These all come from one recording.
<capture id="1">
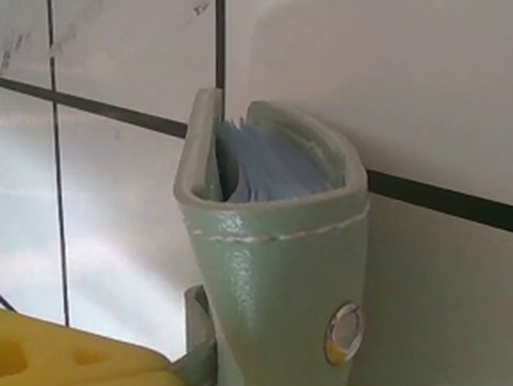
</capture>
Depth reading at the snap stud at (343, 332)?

The picture puts the snap stud at (343, 332) at a depth of 3.1 inches.

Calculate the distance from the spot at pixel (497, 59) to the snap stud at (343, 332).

The straight-line distance between the spot at pixel (497, 59) and the snap stud at (343, 332) is 1.8 inches.

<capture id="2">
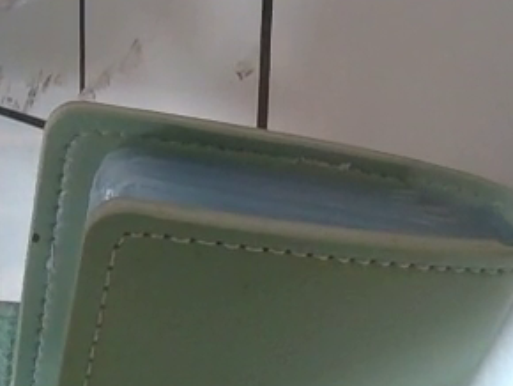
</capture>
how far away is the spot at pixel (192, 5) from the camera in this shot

Relative to the camera, the spot at pixel (192, 5) sits at a depth of 7.3 inches.

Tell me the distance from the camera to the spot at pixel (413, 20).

The camera's distance to the spot at pixel (413, 20) comes out to 5.1 inches.

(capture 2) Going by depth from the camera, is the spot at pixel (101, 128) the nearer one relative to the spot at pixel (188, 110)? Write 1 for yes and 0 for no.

1

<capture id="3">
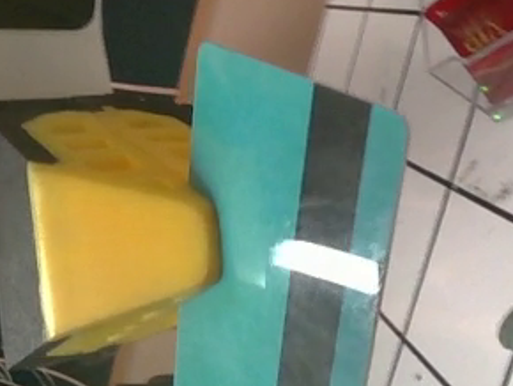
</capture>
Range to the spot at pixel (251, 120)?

In this image, the depth of the spot at pixel (251, 120) is roughly 4.5 inches.

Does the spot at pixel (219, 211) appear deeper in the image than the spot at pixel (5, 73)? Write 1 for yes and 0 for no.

0

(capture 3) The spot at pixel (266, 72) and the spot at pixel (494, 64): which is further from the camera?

Of the spot at pixel (266, 72) and the spot at pixel (494, 64), the one sitting further away is the spot at pixel (494, 64).

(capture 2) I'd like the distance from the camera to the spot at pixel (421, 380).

The estimated depth of the spot at pixel (421, 380) from the camera is 4.2 inches.

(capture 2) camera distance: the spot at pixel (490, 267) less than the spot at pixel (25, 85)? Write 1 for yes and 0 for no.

1

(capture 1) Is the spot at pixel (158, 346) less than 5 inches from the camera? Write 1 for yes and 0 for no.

0

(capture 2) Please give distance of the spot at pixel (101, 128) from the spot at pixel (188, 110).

A string stretched from the spot at pixel (101, 128) to the spot at pixel (188, 110) would measure 3.8 inches.

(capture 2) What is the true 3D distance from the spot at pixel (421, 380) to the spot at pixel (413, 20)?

A string stretched from the spot at pixel (421, 380) to the spot at pixel (413, 20) would measure 2.6 inches.

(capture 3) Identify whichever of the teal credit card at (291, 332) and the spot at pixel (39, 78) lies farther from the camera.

Depth comparison of the teal credit card at (291, 332) and the spot at pixel (39, 78): the farther is the spot at pixel (39, 78).

